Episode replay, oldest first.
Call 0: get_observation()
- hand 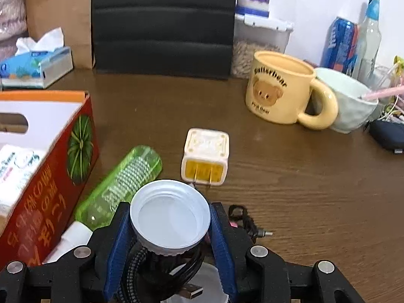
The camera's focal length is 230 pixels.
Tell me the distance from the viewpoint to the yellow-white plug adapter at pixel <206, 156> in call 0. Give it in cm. about 19.3cm
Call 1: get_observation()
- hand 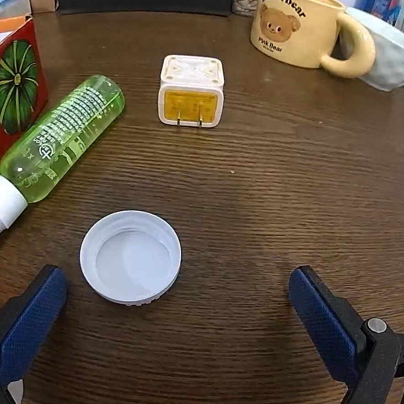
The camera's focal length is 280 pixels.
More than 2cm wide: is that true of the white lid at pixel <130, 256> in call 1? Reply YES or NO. YES
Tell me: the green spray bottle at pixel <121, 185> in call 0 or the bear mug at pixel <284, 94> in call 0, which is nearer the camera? the green spray bottle
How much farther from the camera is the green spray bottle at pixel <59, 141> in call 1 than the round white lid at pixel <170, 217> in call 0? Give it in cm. 2.4cm
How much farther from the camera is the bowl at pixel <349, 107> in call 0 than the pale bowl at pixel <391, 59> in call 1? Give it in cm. 4.2cm
